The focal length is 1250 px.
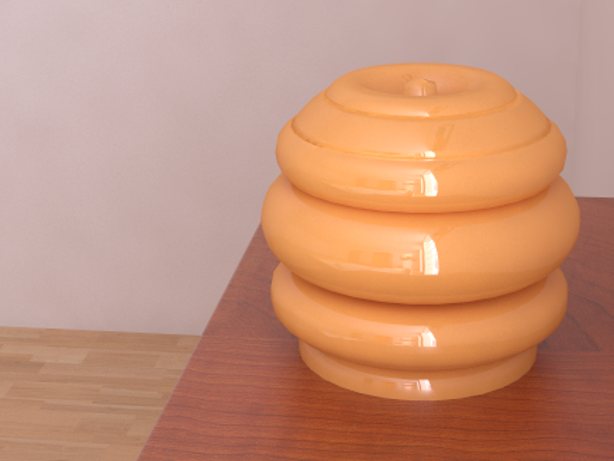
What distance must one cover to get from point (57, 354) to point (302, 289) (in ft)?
5.22

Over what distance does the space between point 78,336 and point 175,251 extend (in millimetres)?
280

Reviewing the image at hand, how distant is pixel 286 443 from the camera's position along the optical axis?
3.07 ft

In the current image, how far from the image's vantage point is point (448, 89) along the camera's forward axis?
105 cm

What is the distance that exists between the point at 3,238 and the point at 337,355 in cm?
172

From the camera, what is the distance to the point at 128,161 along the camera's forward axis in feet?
8.13

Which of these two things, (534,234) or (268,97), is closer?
(534,234)

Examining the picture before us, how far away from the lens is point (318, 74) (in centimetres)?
236

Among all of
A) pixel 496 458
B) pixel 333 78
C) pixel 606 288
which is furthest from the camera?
pixel 333 78

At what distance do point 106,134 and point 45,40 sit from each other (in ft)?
0.71

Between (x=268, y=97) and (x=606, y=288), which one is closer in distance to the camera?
(x=606, y=288)

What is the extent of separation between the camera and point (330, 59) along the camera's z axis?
235 centimetres

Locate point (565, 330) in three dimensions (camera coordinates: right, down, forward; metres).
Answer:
(0.23, 0.09, 1.11)

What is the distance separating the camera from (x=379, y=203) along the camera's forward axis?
3.06 ft

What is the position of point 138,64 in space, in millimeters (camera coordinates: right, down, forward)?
(-325, -321, 2404)

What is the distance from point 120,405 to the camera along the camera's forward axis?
2307 millimetres

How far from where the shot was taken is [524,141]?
0.95 metres

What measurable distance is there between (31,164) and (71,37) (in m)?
0.28

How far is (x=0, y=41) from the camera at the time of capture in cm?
243

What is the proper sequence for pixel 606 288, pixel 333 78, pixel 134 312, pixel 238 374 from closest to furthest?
pixel 238 374 → pixel 606 288 → pixel 333 78 → pixel 134 312

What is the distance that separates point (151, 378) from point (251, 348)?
1.35 m

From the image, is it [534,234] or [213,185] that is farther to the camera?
[213,185]

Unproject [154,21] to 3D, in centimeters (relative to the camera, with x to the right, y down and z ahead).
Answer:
(-29, -40, 237)
